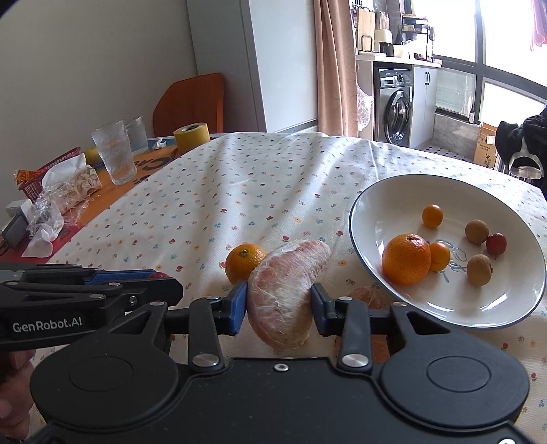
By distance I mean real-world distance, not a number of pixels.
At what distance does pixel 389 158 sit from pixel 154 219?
15.12 inches

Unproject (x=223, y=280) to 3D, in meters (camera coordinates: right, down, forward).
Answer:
(-0.052, 0.049, 0.221)

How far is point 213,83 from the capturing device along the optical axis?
1.001 meters

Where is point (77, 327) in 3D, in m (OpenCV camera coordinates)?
(-0.088, 0.044, 0.077)

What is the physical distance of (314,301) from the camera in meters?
0.112

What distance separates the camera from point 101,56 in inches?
31.09

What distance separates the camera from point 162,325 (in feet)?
0.249

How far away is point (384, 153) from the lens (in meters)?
0.417

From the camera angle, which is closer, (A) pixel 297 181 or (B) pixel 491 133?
(A) pixel 297 181

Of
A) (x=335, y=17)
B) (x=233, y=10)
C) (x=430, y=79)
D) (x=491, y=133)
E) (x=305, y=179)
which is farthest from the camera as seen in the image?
(x=430, y=79)

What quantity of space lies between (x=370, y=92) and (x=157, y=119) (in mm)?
1244

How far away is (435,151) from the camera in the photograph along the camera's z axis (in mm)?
2172

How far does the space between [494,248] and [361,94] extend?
52.24 inches

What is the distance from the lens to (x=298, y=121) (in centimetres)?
111.1

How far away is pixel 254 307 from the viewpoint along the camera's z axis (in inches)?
4.52

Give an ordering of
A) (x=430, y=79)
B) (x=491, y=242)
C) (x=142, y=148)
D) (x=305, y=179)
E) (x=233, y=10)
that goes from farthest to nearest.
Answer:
(x=430, y=79), (x=233, y=10), (x=142, y=148), (x=305, y=179), (x=491, y=242)

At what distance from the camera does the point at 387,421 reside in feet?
0.116

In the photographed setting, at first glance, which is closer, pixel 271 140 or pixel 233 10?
pixel 271 140

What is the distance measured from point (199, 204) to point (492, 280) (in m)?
0.359

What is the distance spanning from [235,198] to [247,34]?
0.847 m

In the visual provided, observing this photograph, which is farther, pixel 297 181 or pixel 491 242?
pixel 297 181

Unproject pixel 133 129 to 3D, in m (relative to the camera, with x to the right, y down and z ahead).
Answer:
(-0.391, -0.253, 0.558)

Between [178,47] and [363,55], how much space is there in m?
1.067
